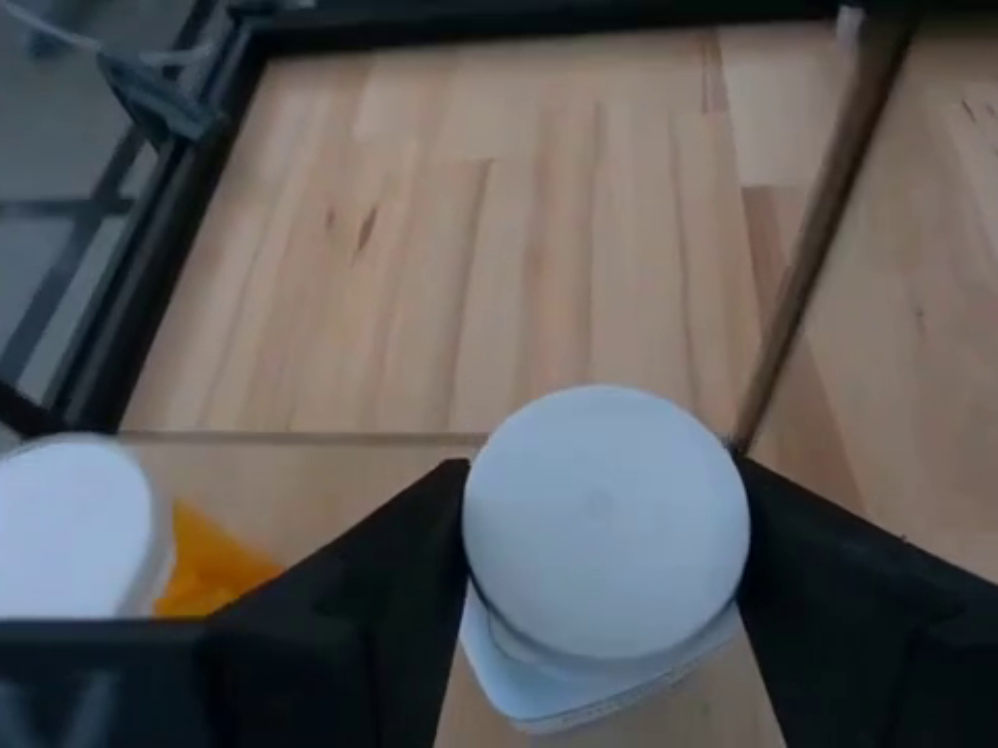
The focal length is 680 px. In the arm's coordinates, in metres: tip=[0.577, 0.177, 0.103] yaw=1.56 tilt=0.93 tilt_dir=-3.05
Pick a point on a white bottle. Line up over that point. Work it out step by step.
White bottle: pixel (606, 518)
Where the gripper would land: (605, 497)
Error right in the picture ≈ 0.001 m
Error up in the picture ≈ -0.012 m
Picture right, in the arm's axes = (cos(yaw), sin(yaw)) = (cos(1.56), sin(1.56)) = (0.011, 1.000)
Picture up, in the arm's axes = (-sin(yaw), cos(yaw)) = (-1.000, 0.011)
Move = error right · picture right + error up · picture up = 0.001 · (0.011, 1.000) + (-0.012) · (-1.000, 0.011) = (0.012, 0.001) m
Target = tip + move = (0.577, 0.177) + (0.012, 0.001) = (0.589, 0.178) m
Length of the move = √(0.012² + 0.001²) = 0.012 m
Lined up already (within 0.02 m)? 0.012 < 0.02, so yes
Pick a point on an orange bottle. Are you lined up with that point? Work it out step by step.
Orange bottle: pixel (48, 545)
Where the gripper would land: (605, 497)
Error right in the picture ≈ -0.089 m
Error up in the picture ≈ -0.008 m
Picture right, in the arm's axes = (cos(yaw), sin(yaw)) = (cos(1.56), sin(1.56)) = (0.011, 1.000)
Picture up, in the arm's axes = (-sin(yaw), cos(yaw)) = (-1.000, 0.011)
Move = error right · picture right + error up · picture up = -0.089 · (0.011, 1.000) + (-0.008) · (-1.000, 0.011) = (0.007, -0.089) m
Target = tip + move = (0.577, 0.177) + (0.007, -0.089) = (0.584, 0.088) m
Length of the move = √(0.007² + (-0.089)²) = 0.089 m
Lined up (within 0.02 m)? 0.089 ≥ 0.02, so no
